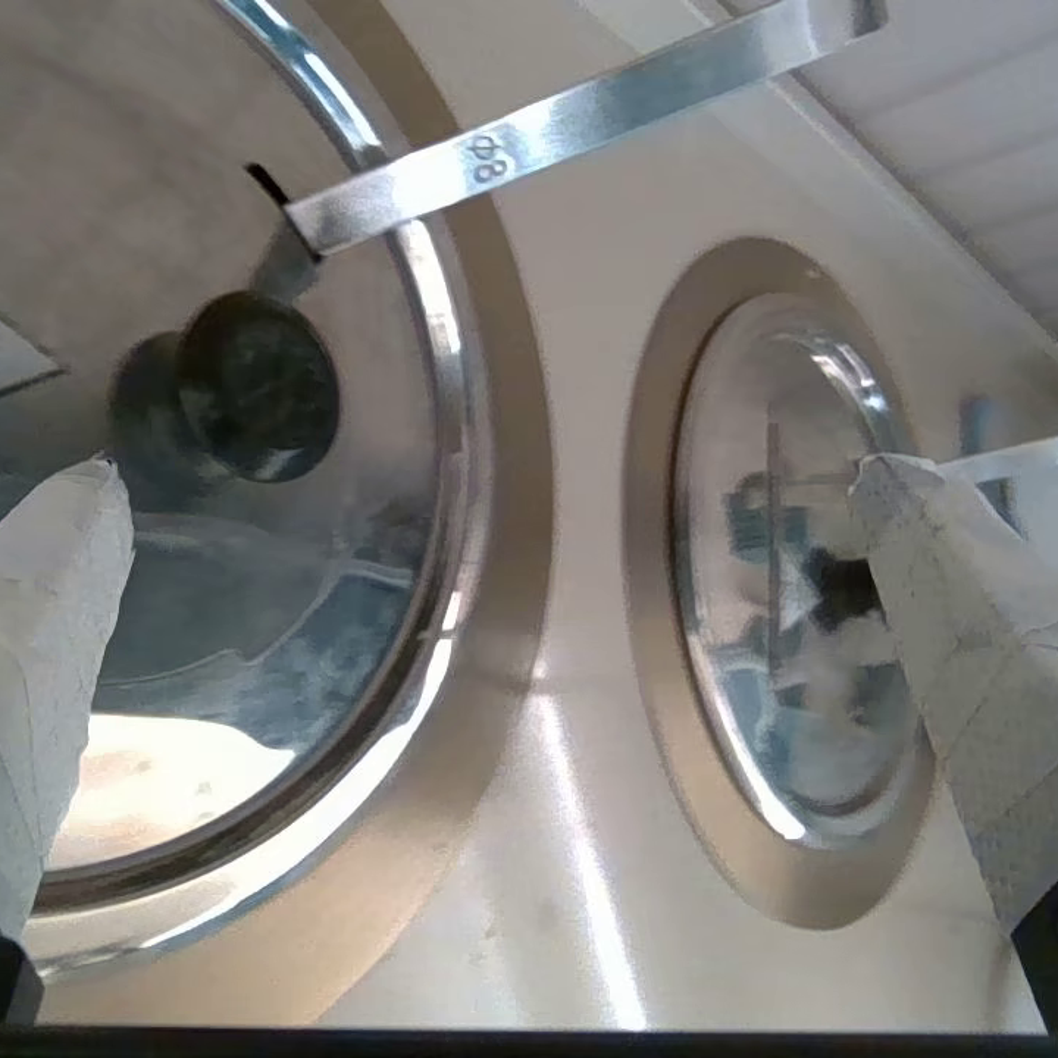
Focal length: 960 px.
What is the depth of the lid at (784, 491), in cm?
42.5
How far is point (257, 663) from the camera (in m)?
0.234
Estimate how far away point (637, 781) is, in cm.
33.0
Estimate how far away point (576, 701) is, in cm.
31.3
